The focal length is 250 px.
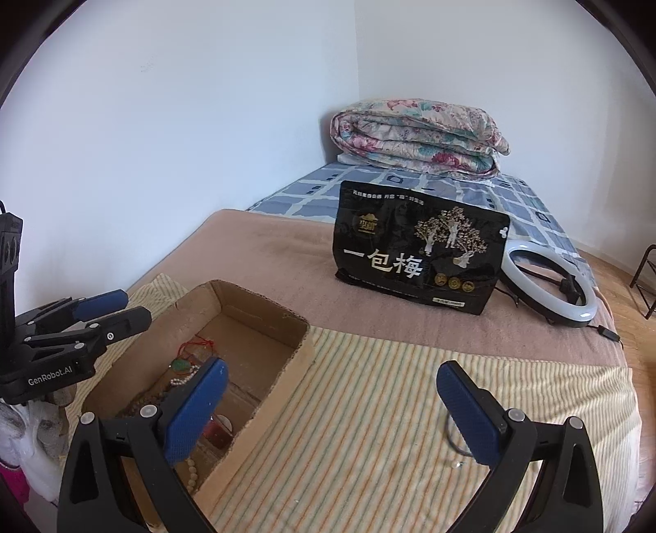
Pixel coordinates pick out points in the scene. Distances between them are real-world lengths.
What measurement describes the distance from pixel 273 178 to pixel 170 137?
413mm

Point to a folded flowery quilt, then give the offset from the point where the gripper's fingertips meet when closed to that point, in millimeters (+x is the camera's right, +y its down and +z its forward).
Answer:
[418,137], offset (355, -628, 712)

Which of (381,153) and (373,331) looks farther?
(381,153)

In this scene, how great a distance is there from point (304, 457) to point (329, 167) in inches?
42.08

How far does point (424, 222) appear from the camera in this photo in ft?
1.00

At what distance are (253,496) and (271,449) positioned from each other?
0.05m

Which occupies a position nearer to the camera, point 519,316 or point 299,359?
point 299,359

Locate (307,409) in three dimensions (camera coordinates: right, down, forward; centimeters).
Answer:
(-2.3, 12.7, 23.6)

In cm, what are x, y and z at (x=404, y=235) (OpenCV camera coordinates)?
(9.9, -6.6, 32.2)

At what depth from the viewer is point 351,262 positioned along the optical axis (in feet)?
1.19

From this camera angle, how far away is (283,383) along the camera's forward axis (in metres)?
0.21

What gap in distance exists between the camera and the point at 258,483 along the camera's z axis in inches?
6.85

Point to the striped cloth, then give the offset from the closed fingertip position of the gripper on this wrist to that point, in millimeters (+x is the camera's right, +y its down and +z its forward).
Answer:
(369, 402), offset (40, 84, 111)

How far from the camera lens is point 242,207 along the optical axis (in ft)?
2.28

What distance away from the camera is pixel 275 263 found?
1.445 feet

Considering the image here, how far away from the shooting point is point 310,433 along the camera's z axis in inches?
8.49

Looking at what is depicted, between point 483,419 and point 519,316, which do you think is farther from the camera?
point 519,316

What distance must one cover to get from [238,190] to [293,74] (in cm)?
50.2

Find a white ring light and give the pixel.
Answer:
(549,283)

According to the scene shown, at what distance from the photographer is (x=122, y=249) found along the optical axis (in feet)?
1.25

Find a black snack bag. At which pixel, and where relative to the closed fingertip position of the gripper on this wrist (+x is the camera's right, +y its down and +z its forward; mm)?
[418,250], offset (118, -84, 192)
